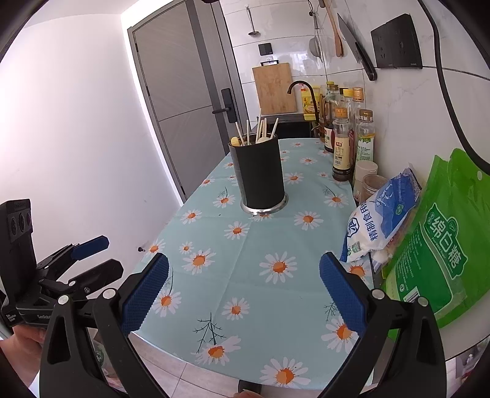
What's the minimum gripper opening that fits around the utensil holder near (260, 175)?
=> around 0.102 m
